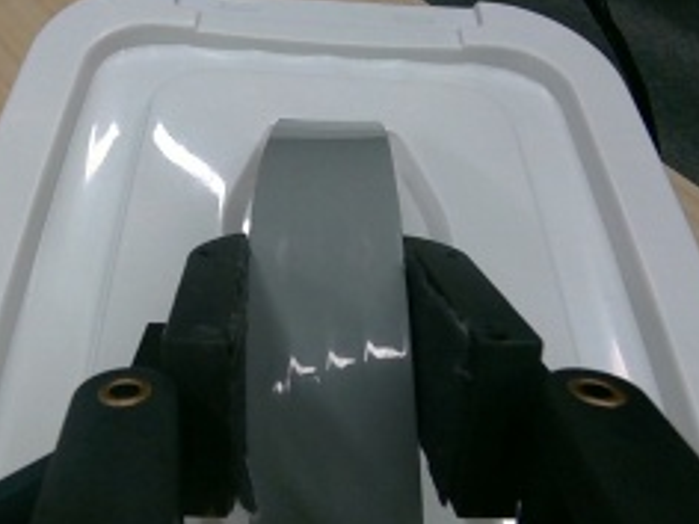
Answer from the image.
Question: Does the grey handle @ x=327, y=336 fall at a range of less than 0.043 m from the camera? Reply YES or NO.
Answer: NO.

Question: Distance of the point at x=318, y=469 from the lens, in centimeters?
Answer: 8.9 cm.

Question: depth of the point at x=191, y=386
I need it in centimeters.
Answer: 7.5 cm.

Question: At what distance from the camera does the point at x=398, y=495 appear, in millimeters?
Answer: 90 mm.

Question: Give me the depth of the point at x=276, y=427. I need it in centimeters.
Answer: 9.0 cm.

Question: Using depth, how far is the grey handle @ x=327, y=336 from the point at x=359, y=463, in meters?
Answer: 0.018 m.

